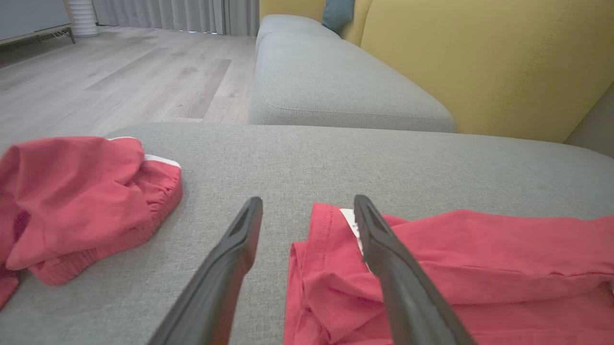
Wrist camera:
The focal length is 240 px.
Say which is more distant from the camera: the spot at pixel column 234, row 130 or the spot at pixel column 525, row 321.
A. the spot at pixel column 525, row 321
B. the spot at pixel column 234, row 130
B.

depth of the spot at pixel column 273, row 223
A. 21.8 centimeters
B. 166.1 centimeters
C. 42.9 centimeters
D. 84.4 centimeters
A.

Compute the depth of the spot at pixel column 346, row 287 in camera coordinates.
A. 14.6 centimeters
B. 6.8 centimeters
A.

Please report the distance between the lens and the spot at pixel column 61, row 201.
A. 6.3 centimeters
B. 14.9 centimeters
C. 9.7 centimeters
B.

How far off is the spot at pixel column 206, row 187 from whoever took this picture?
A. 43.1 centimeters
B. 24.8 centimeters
B.

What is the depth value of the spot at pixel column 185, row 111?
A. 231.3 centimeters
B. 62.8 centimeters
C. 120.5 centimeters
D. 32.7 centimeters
C.

